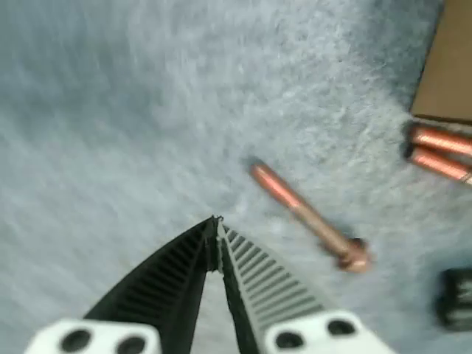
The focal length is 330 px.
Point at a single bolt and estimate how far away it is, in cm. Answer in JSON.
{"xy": [305, 218], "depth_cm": 17.3}
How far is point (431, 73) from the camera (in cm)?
15.0
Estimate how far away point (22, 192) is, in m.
0.17
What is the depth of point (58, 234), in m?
0.18
